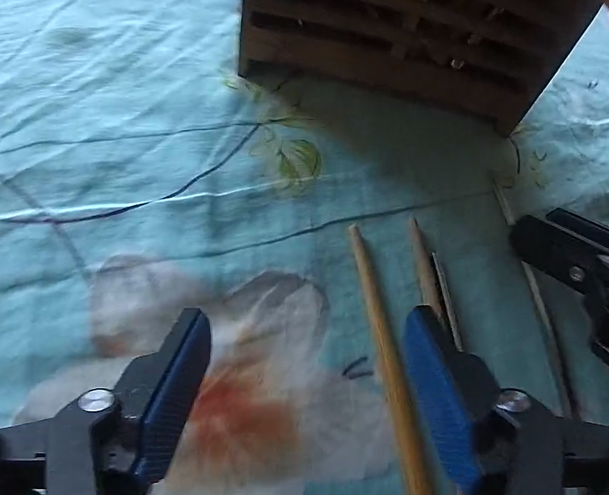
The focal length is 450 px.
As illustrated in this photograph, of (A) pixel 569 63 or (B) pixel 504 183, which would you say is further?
(A) pixel 569 63

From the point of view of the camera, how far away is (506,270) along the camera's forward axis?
0.163 metres

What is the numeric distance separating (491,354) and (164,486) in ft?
0.376

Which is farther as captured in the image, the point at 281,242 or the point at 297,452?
the point at 281,242

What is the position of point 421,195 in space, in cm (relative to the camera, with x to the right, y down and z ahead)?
(4.6, -2.0, 17.2)

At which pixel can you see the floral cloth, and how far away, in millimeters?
(1,89), 157 millimeters

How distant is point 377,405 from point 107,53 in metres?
0.185

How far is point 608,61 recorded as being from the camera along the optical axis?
276 mm

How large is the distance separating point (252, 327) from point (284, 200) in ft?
0.159

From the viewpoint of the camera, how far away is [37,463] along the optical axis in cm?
6.6

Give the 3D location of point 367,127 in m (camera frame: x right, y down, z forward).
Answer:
(0.027, -0.051, 0.184)

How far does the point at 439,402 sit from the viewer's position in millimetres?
90

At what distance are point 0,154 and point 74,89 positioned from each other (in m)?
0.044

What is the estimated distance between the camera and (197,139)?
0.164 metres

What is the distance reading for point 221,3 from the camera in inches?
8.23

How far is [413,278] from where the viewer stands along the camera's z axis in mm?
153

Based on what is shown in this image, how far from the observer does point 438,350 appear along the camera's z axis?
98mm

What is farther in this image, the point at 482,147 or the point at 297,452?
the point at 482,147
